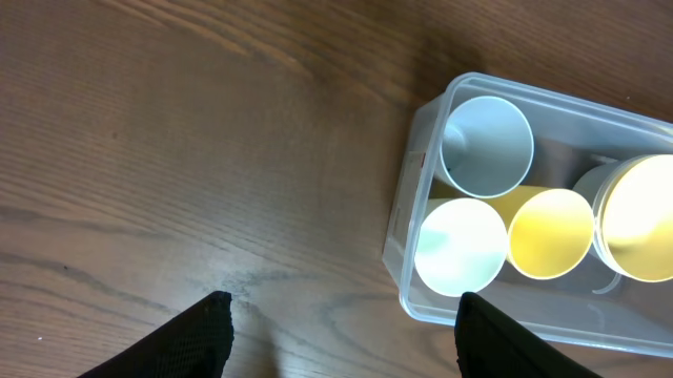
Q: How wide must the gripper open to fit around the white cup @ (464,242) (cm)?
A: 7.0
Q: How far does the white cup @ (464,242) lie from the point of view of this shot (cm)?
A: 26.6
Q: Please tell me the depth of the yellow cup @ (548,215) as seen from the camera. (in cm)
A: 28.2
